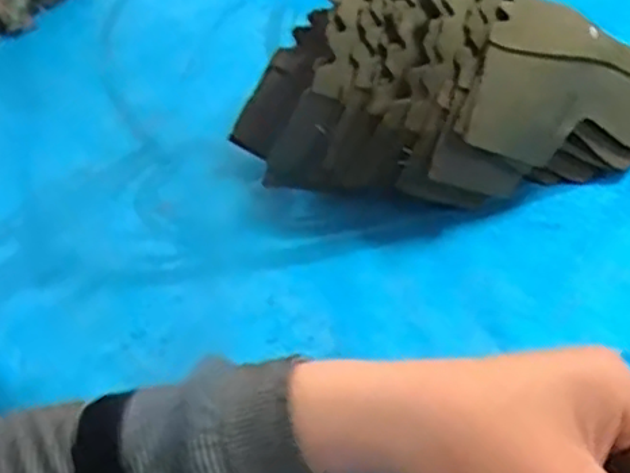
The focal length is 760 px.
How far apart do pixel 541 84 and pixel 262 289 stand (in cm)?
23.6

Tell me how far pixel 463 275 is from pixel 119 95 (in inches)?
15.95

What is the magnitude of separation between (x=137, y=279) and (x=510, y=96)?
0.959 feet

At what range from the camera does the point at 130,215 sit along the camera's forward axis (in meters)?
0.608

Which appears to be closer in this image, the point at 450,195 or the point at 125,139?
the point at 450,195

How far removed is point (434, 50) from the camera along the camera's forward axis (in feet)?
1.611

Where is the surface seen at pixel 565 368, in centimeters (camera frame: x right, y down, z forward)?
(9.1, 4.8, 27.2)

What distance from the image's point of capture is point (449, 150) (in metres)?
0.498

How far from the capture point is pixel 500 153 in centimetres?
50.1

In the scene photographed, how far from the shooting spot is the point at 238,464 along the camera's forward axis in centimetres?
28.3

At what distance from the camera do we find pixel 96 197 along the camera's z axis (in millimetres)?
623

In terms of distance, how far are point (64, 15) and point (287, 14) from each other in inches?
16.12

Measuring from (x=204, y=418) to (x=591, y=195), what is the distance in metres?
0.355

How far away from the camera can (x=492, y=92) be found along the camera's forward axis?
487 mm

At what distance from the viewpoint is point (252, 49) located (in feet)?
2.532

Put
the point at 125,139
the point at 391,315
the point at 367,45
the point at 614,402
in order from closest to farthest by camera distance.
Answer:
the point at 614,402
the point at 391,315
the point at 367,45
the point at 125,139

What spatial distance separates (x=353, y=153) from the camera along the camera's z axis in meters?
0.533

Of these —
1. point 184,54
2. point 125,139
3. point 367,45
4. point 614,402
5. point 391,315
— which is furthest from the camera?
point 184,54

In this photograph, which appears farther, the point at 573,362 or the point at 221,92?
the point at 221,92

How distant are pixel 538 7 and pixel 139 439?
0.396 metres

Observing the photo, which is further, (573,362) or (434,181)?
(434,181)

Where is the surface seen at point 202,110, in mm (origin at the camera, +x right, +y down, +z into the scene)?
(-104, -117, 706)

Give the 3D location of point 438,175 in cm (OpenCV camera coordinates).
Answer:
(8.3, -4.1, 50.5)
